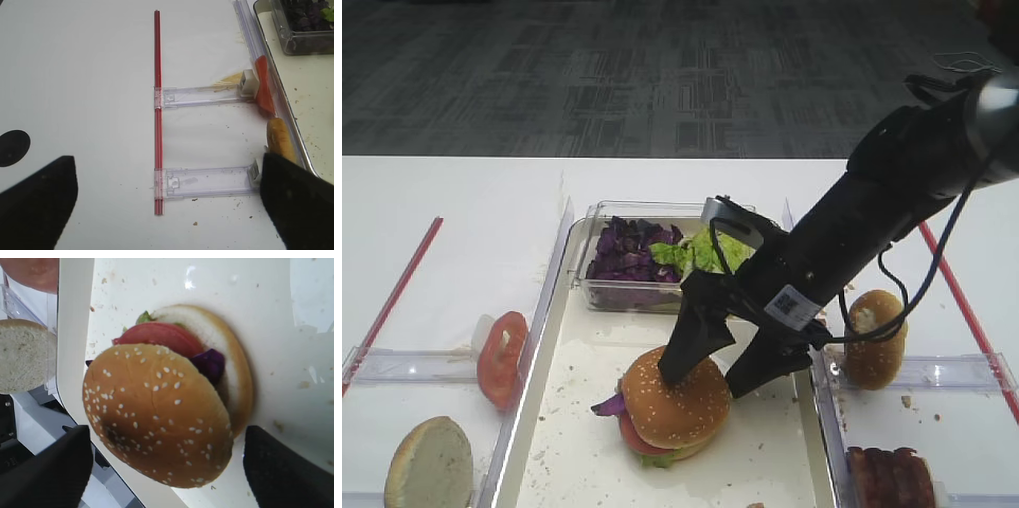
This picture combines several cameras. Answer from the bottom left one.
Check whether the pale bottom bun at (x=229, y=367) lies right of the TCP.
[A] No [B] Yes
[B] Yes
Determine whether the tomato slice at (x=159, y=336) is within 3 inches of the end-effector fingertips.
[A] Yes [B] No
[A] Yes
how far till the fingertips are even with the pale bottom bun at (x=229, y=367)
16 millimeters
